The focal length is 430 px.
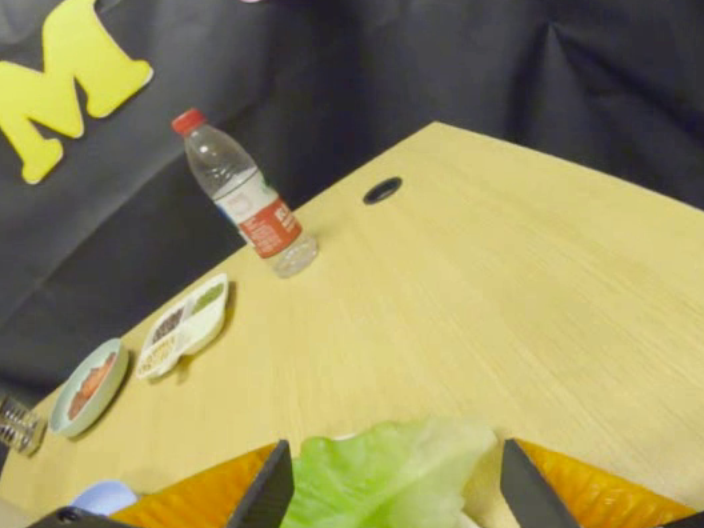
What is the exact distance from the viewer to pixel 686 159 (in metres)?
0.59

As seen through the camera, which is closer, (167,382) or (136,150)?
(167,382)

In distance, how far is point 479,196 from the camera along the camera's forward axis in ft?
1.25

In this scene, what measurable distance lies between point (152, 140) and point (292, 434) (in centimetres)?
67.7

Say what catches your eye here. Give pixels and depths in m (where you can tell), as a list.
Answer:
- round plate (88, 388)
- table (611, 328): 0.193 m
- clear bottle (244, 194)
- divided dish (184, 324): 0.526 m
- greens (374, 519)

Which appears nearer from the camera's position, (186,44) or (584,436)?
(584,436)

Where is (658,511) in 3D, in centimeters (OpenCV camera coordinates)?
(7.4, 7.5, 6.9)

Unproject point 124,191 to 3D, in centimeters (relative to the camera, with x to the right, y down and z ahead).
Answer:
(-44.4, -15.5, 73.5)

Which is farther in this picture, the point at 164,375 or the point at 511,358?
the point at 164,375

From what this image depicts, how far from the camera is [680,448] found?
11.9 centimetres

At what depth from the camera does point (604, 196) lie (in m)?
0.28

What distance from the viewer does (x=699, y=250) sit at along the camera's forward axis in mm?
187

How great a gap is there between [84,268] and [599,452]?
2.996 feet

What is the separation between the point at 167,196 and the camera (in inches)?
29.86

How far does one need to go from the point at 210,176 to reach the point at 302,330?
201 millimetres

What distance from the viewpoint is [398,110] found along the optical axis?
2.537 feet

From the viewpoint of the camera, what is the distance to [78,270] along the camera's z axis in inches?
30.03

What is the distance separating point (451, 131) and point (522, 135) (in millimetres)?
351
